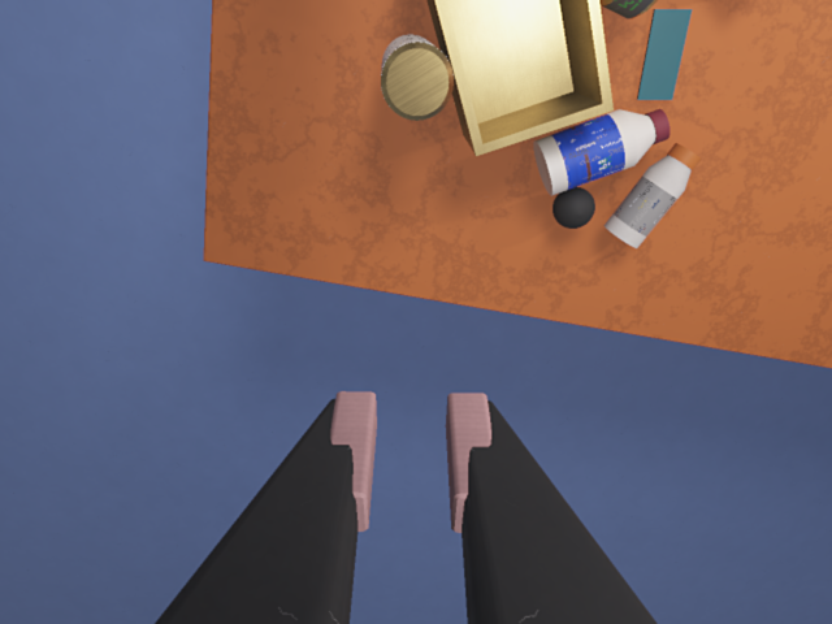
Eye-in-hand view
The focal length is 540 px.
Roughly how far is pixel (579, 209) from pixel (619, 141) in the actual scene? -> 7.4 centimetres
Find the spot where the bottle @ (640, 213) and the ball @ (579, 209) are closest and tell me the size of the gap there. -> 2.2 centimetres
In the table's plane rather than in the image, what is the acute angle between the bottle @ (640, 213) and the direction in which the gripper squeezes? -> 61 degrees
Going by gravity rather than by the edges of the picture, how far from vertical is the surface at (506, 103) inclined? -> 90 degrees
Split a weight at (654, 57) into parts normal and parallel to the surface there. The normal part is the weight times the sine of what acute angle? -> 90 degrees
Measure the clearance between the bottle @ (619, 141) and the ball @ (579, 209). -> 0.5 centimetres
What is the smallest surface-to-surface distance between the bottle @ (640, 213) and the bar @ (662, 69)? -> 4.1 centimetres
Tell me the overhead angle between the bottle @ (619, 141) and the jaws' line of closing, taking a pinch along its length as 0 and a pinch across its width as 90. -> 21 degrees
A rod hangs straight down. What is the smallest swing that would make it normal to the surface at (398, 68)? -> 1 degree
